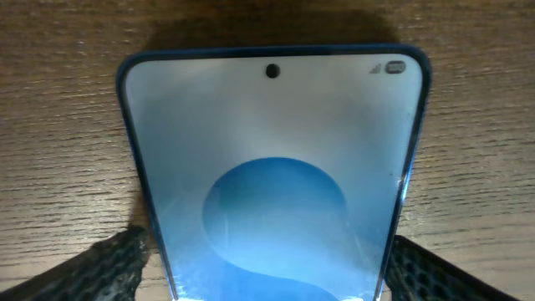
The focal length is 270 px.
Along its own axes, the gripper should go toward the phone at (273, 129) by 0.2 cm to the right and 4.7 cm up.
